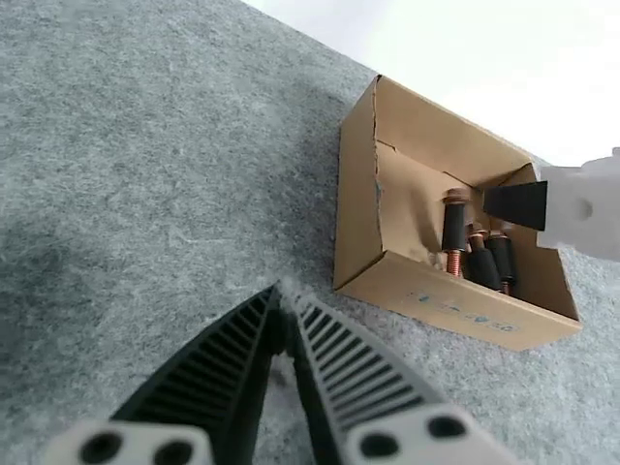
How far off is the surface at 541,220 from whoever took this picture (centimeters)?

23.2 cm

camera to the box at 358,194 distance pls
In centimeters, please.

26.1 cm

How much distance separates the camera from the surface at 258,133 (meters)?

0.289 m

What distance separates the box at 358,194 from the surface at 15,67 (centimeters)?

19.6 cm

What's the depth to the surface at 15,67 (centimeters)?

22.6 cm

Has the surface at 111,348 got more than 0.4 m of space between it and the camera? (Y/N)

N

